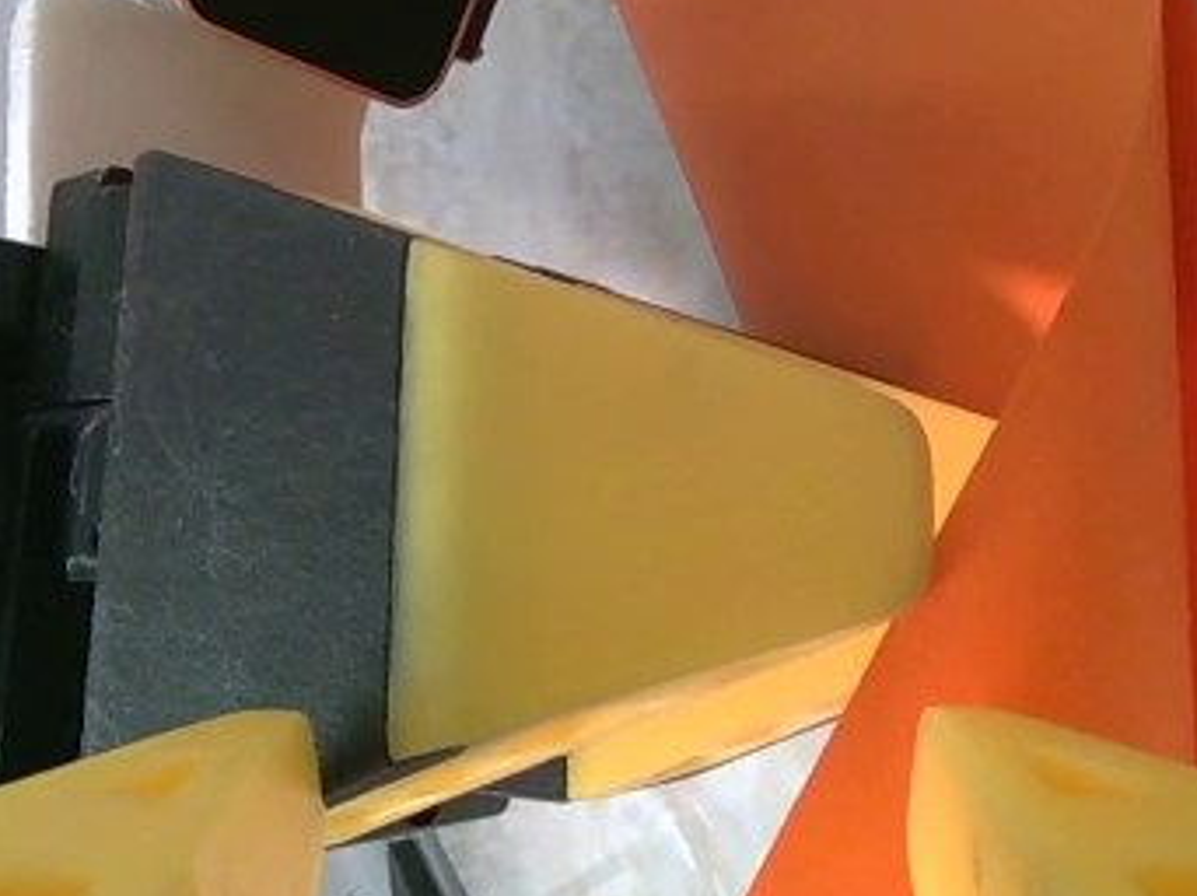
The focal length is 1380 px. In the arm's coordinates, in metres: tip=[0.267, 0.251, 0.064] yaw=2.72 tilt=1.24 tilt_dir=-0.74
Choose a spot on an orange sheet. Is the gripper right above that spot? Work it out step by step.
Orange sheet: at (978, 152)
Where the gripper would land: (619, 772)
Gap right in the image ≈ -0.038 m (as if seen from straight overhead; perspective puts the point's pixel right of the landing spot)
Gap up in the image ≈ 0.038 m
Image right, in the arm's axes = (cos(yaw), sin(yaw)) = (cos(2.72), sin(2.72)) = (-0.912, 0.409)
Image up, in the arm's axes = (-sin(yaw), cos(yaw)) = (-0.409, -0.912)
Move = gap right * image right + gap up * image up = -0.038 * (-0.912, 0.409) + 0.038 * (-0.409, -0.912) = (0.019, -0.050) m
Goal = tip + move = (0.267, 0.251) + (0.019, -0.050) = (0.286, 0.201) m
Length of the move = sqrt(0.019^2 + (-0.050)^2) = 0.053 m
Lined up (within 0.02 m)? 0.053 >= 0.02, so no
